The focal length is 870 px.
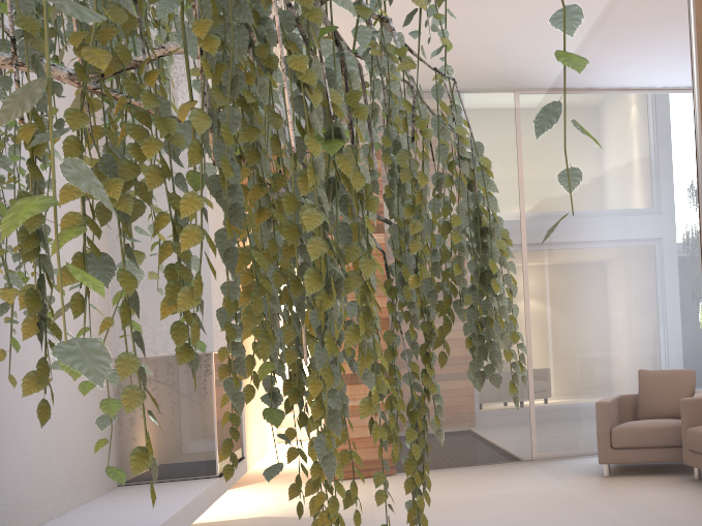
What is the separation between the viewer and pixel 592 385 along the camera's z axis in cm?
317

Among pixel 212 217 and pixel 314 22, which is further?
pixel 212 217

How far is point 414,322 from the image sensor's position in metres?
1.20

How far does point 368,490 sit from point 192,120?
8.47 ft

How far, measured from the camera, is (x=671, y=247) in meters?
3.23

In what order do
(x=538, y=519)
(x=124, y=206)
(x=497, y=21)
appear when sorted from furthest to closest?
(x=497, y=21) → (x=538, y=519) → (x=124, y=206)

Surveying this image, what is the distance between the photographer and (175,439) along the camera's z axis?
317cm

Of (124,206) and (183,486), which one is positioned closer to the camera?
(124,206)

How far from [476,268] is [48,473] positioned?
239cm

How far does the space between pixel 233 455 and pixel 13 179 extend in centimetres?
77

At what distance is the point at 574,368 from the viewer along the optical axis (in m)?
3.18

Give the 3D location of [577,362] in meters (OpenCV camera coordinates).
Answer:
(0.85, 0.37, 3.18)

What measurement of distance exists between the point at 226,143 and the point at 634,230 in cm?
274

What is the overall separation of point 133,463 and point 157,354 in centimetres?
254

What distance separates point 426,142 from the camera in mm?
1139

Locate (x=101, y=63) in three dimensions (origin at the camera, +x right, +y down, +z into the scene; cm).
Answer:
(-19, -15, 74)

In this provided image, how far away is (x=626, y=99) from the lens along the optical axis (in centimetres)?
330

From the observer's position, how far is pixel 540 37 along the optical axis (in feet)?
10.9

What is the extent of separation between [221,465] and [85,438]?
1.50ft

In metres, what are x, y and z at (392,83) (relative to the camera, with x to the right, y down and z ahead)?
(0.05, -0.24, 1.20)

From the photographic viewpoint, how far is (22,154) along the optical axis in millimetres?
3288

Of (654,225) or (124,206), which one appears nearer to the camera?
(124,206)

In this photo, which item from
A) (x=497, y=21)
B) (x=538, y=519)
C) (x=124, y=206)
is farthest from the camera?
(x=497, y=21)
